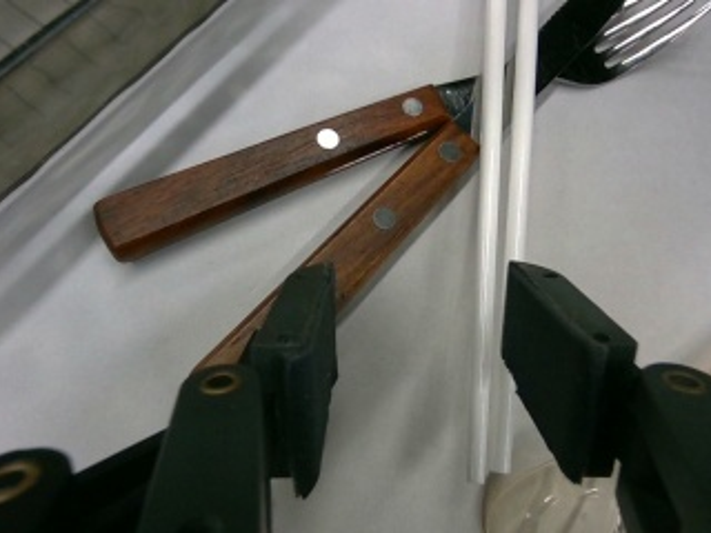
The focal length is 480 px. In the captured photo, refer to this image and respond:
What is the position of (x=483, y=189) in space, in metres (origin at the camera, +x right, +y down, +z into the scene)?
(0.037, -0.022, 0.138)

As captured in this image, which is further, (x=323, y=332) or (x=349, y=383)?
(x=349, y=383)

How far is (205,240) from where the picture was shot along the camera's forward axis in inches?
5.15

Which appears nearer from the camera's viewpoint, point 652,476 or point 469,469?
point 652,476

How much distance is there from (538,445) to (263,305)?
0.08 metres

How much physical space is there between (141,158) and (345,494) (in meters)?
0.10

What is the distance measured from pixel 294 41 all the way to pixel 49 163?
0.08 metres

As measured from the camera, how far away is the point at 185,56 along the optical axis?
145 millimetres

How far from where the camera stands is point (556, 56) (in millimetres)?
151

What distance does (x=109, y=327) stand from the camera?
0.12 meters

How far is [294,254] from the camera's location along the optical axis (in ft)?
0.43

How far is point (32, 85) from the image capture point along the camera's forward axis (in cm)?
11.1

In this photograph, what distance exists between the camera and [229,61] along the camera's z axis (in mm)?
146

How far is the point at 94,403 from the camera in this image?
0.386 ft

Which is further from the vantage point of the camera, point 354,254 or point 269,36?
point 269,36

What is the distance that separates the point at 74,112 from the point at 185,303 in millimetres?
56

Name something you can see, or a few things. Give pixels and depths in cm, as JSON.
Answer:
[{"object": "white chopsticks", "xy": [489, 223], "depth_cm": 13.7}]

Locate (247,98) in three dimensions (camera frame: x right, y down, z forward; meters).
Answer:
(-0.031, -0.049, 0.143)
